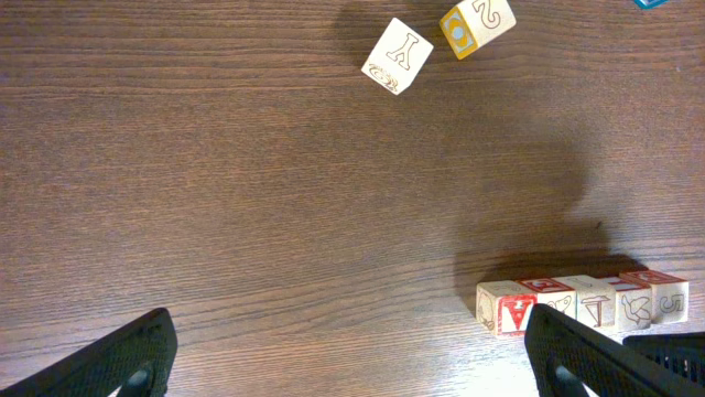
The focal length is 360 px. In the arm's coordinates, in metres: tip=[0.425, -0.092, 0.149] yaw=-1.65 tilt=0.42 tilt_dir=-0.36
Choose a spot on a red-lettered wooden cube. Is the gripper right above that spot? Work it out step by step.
Red-lettered wooden cube: at (508, 301)
Spot straight below the gripper: (324, 235)
Offset right in the picture: about 0.122 m
Offset up in the picture: about -0.042 m
Picture right, in the arm's axes = (cos(yaw), sin(yaw)) = (cos(-1.65), sin(-1.65)) = (-0.079, -0.997)
Picture up, in the arm's axes = (-sin(yaw), cos(yaw)) = (0.997, -0.079)
Move = offset right * picture right + offset up * picture up = 0.122 * (-0.079, -0.997) + (-0.042) * (0.997, -0.079) = (-0.052, -0.118) m
New position = tip + move = (0.425, -0.092) + (-0.052, -0.118) = (0.373, -0.210) m
Distance to move = sqrt((-0.052)^2 + (-0.118)^2) = 0.129 m
Lined up (within 0.02 m)? 0.129 >= 0.02, so no
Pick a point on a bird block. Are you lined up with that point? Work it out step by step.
Bird block: at (632, 297)
Spot straight below the gripper: (324, 235)
Offset right in the picture: about 0.219 m
Offset up in the picture: about -0.043 m
Picture right, in the arm's axes = (cos(yaw), sin(yaw)) = (cos(-1.65), sin(-1.65)) = (-0.079, -0.997)
Picture up, in the arm's axes = (-sin(yaw), cos(yaw)) = (0.997, -0.079)
Move = offset right * picture right + offset up * picture up = 0.219 * (-0.079, -0.997) + (-0.043) * (0.997, -0.079) = (-0.060, -0.215) m
New position = tip + move = (0.425, -0.092) + (-0.060, -0.215) = (0.365, -0.307) m
Distance to move = sqrt((-0.060)^2 + (-0.215)^2) = 0.223 m
Lined up (within 0.02 m)? 0.223 >= 0.02, so no
